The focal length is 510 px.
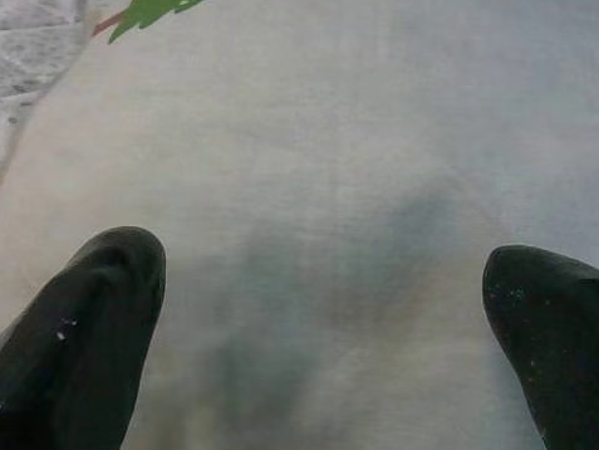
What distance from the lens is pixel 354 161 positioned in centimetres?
12.5

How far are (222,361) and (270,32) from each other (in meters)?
0.097

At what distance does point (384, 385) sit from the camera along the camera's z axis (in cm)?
12.3

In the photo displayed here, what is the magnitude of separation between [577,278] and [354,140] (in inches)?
2.55

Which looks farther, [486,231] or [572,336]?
[486,231]

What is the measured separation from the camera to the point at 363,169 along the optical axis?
12.4 centimetres

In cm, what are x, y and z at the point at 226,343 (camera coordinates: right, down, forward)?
(-1.8, 2.9, 12.6)

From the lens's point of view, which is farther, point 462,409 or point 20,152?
point 20,152

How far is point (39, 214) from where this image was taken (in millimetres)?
140

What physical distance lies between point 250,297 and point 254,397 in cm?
2.6

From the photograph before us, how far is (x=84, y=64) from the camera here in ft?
0.579

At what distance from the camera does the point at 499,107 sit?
13.3cm

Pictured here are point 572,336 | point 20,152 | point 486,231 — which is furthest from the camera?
point 20,152

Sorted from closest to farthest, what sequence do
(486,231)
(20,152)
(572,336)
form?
(572,336)
(486,231)
(20,152)

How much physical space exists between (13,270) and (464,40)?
143 millimetres

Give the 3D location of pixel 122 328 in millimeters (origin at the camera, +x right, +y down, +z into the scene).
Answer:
(-27, 16, 78)

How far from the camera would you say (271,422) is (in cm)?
12.9

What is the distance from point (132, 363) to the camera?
0.275ft

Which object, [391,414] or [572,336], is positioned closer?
[572,336]

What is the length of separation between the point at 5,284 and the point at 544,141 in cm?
14.6

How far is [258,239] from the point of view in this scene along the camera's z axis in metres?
0.123

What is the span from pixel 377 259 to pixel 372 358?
24 millimetres

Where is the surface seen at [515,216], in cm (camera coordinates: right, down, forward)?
(5.0, -0.2, 11.8)
